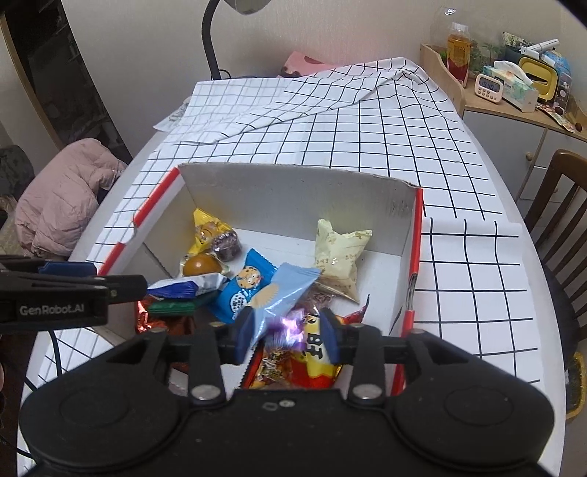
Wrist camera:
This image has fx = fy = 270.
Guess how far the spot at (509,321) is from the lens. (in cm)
23.0cm

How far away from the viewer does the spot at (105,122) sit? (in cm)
244.7cm

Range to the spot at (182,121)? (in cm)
64.3cm

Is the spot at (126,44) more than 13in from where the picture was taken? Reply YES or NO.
YES

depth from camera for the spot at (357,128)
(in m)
0.491m

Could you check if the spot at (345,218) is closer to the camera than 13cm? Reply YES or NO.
NO

